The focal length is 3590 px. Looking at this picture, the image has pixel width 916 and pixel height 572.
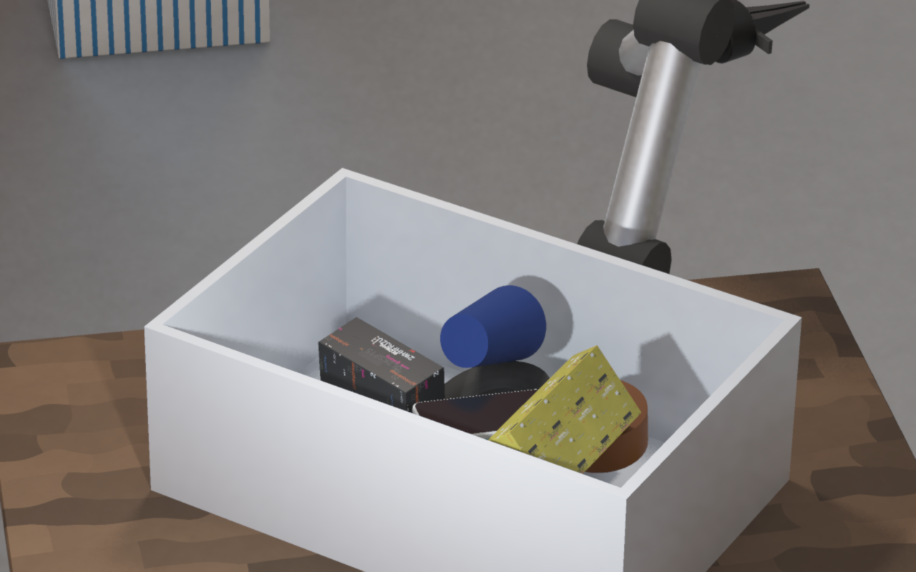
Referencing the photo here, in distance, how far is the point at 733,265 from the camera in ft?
18.637

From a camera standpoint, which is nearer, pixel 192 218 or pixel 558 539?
pixel 558 539

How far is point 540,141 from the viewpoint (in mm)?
5999

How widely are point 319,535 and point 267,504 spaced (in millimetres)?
70

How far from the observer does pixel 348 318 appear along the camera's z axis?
14.092ft

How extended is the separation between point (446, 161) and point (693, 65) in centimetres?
181.6

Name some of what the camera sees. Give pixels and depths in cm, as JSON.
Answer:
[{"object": "cup", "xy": [495, 329], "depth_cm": 394.6}]

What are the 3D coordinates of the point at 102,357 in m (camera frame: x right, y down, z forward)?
(-0.422, 0.084, 4.260)

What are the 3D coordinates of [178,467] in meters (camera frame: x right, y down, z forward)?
(-0.311, 0.202, 3.993)

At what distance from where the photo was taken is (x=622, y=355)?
4.094 m

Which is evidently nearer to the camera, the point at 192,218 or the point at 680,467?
the point at 680,467

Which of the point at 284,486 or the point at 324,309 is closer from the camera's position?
the point at 284,486

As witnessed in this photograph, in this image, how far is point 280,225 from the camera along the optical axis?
13.441 ft

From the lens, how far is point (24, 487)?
4.036 m

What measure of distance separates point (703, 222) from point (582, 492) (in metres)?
2.141

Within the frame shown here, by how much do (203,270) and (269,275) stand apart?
1.559 meters

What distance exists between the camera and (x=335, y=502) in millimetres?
3887

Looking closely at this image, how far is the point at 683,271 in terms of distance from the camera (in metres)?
5.664
